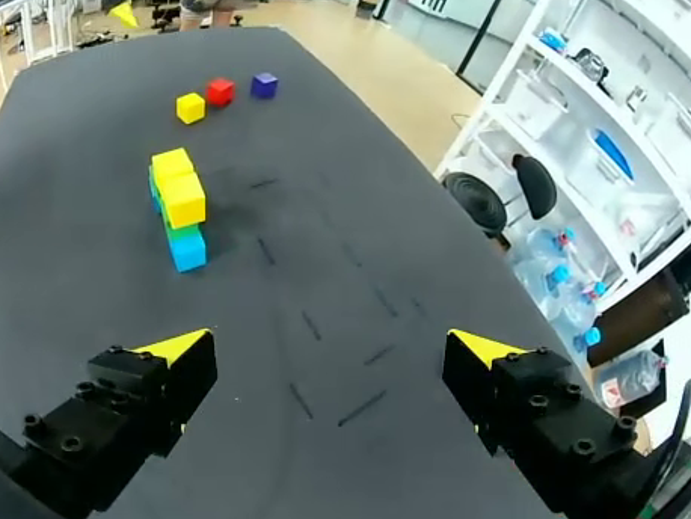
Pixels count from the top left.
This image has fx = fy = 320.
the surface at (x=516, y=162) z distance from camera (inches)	48
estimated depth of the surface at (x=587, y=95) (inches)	44
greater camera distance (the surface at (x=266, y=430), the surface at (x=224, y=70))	surface at (x=224, y=70)
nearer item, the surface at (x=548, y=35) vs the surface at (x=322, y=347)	surface at (x=322, y=347)
